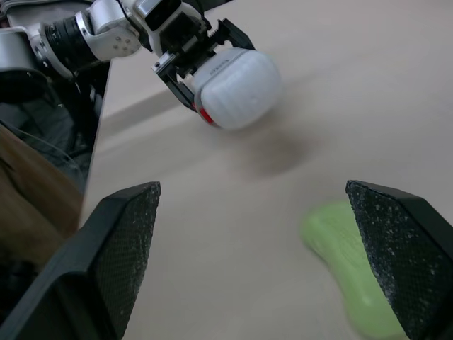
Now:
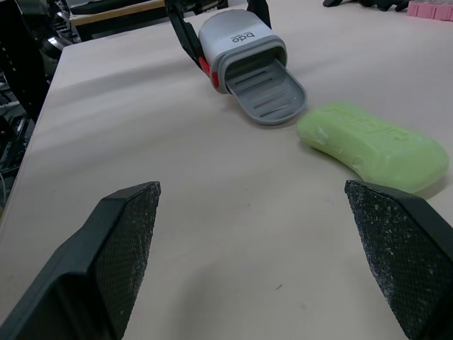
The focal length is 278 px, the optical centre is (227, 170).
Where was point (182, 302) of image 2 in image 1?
out of view
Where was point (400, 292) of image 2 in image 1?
on the gripper
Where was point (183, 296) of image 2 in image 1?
out of view
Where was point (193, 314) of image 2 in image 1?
out of view
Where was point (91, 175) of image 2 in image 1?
hidden
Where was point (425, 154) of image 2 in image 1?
hidden
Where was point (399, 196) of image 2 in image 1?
on the gripper
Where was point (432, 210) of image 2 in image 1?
on the gripper
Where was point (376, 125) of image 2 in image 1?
hidden
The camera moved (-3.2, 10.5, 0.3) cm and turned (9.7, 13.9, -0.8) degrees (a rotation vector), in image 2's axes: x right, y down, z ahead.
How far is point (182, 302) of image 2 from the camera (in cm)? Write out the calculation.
Same point in image 1: out of view, so can't triangulate
Estimated depth: about 11.9 cm
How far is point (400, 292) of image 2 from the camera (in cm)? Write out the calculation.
Same point in image 1: it moves with the camera, so can't triangulate
Estimated depth: about 7.2 cm
